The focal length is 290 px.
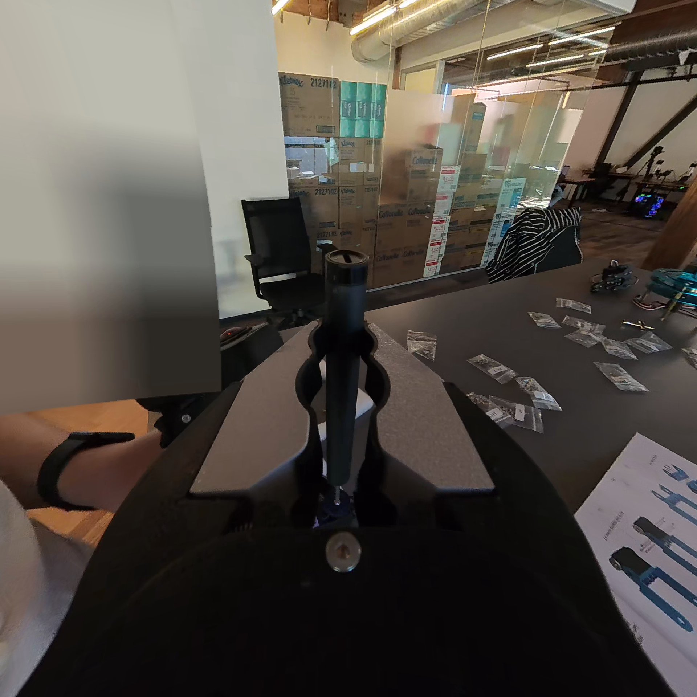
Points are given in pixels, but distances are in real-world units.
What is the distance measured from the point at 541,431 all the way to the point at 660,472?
0.363ft

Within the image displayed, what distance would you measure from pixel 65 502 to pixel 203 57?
7.782 feet

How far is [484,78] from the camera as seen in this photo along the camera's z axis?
9.466 feet

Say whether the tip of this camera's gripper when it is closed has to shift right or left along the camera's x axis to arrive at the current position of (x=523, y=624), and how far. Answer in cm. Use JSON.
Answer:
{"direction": "right", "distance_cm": 2.7}

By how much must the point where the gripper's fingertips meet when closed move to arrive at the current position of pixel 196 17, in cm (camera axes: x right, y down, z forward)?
(-81.4, -176.2, 141.7)

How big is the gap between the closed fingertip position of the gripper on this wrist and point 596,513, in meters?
0.294

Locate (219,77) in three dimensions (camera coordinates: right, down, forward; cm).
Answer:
(-76.3, -160.4, 173.3)

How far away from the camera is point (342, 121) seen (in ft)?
7.351

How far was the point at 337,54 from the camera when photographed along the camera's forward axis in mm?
4353

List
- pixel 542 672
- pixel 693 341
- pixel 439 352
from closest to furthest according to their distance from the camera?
pixel 542 672
pixel 439 352
pixel 693 341

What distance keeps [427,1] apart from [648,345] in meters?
4.874

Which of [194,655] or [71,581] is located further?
[71,581]

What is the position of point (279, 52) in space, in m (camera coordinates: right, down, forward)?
(-0.966, -4.153, 4.107)

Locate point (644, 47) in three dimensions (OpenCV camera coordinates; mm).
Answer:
(4174, -4246, 4123)

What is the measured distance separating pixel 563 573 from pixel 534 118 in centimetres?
430.9

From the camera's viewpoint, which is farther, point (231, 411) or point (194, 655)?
point (231, 411)

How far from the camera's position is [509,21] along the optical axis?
336.4 centimetres

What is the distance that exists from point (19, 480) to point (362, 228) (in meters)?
2.900

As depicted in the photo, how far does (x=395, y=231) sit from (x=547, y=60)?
3.080 m

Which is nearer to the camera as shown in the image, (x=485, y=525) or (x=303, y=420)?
(x=485, y=525)

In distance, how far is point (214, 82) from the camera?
173.4 centimetres

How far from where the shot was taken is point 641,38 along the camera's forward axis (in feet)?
13.368

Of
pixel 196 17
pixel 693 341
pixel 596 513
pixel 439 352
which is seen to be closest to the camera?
pixel 596 513

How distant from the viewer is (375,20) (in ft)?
12.551

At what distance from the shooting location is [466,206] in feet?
10.605

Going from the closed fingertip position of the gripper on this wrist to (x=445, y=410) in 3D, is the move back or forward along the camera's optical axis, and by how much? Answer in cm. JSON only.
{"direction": "back", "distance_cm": 6.9}

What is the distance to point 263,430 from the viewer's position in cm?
7.8
